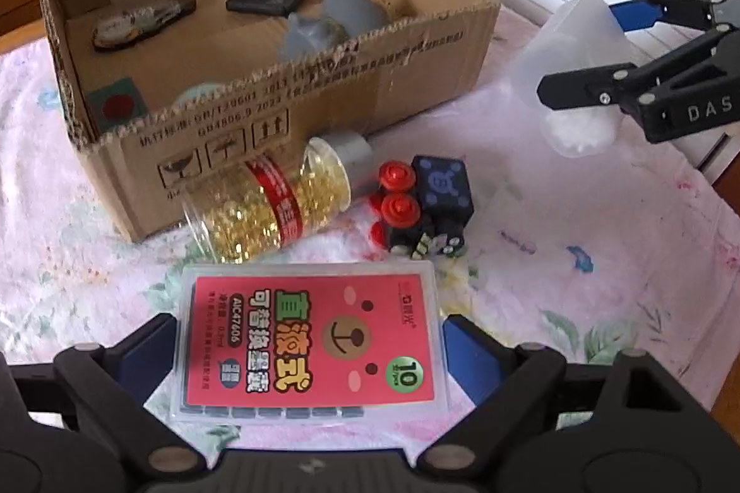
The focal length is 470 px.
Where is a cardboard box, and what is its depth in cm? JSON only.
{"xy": [427, 57], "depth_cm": 25.1}
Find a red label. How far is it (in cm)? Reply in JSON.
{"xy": [276, 188], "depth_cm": 20.8}
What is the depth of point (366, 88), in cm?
24.2
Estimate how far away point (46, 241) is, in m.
0.232
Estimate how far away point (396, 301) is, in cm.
14.2
